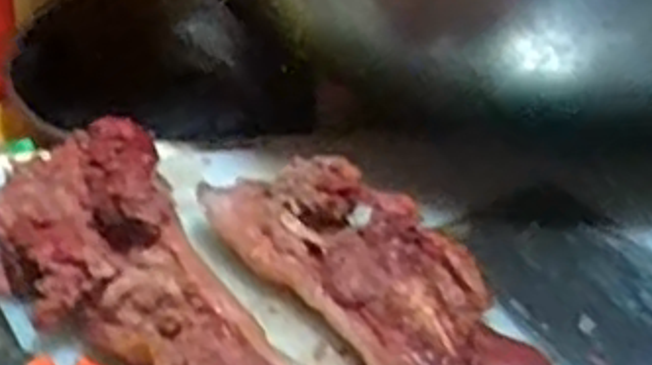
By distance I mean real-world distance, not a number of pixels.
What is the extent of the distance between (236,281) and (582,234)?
0.190 metres

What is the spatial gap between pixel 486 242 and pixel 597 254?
6.2cm

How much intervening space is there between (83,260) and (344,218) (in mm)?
149

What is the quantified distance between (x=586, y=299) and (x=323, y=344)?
5.57 inches

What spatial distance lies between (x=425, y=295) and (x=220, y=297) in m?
0.100

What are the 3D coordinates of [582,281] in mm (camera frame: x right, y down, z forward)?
(134, 53, 598)

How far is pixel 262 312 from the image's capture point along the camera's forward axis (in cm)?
58.6

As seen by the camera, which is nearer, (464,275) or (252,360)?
(252,360)

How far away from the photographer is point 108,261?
51.4 centimetres

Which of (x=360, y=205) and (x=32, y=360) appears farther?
(x=360, y=205)

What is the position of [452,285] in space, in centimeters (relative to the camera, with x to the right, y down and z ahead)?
(6.4, 5.3, 56.7)

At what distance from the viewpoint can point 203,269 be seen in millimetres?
559

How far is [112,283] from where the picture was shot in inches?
20.09

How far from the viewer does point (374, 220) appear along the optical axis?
59.4cm

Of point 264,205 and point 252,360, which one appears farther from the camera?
point 264,205

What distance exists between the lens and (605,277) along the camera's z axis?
605 mm

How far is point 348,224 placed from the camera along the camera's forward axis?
60.0cm

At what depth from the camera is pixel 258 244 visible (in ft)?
1.912

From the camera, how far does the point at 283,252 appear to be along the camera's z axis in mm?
583

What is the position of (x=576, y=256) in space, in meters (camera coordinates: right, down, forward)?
(0.133, 0.040, 0.608)

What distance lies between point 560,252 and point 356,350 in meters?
0.134
